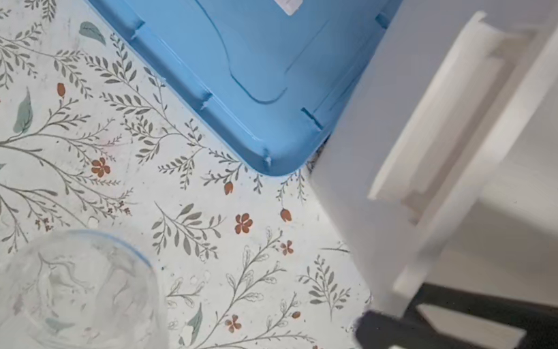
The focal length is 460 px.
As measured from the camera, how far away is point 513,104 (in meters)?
0.217

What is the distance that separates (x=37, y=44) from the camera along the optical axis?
0.311 meters

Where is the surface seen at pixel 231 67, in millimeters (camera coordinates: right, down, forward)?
(-41, -83, 375)

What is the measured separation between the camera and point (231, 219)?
390mm

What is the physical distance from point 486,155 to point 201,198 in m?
0.218

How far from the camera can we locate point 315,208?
424 millimetres

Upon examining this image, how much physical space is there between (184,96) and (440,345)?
230 millimetres

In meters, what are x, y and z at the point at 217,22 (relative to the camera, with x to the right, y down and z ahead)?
(-0.051, -0.115, 0.367)

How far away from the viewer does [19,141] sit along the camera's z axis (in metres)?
0.310

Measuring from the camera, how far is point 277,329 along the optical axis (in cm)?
41.6

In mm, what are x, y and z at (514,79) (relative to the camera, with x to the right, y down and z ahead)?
(93, -37, 219)

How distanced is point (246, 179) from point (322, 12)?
148 millimetres

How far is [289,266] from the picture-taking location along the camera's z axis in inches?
16.40

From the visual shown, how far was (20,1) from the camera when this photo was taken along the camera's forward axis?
11.96 inches

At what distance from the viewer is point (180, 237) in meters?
0.371

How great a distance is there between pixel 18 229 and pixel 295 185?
0.757 feet
